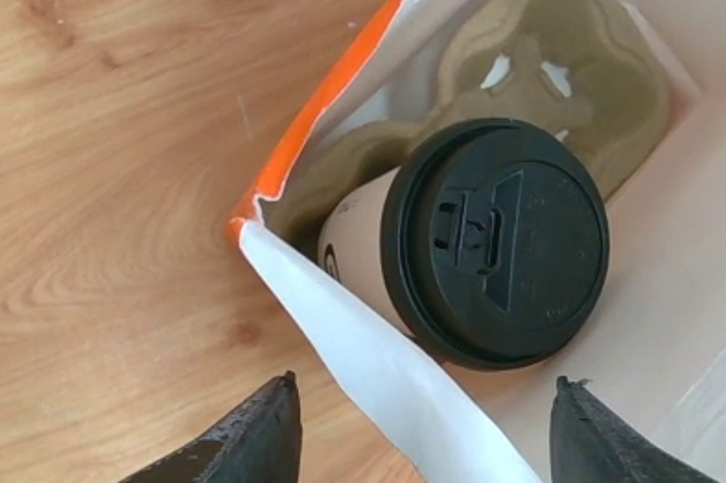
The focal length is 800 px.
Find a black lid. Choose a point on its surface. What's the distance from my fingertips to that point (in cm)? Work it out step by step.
Where the fingertips would meet: at (425, 394), depth ≈ 14.9 cm
Black lid: at (496, 220), depth ≈ 28.5 cm
Ahead = object depth − fingertip depth = 28.5 − 14.9 = 13.6 cm
Right of the fingertips ≈ 2.4 cm
Down from the fingertips ≈ -4.6 cm
Straight-line distance = √(ahead² + right² + down²) = √(13.6² + 2.4² + (-4.6)²) = 14.6 cm
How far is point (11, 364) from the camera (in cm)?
36.3
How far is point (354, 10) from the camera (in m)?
0.397
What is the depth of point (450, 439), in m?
0.161
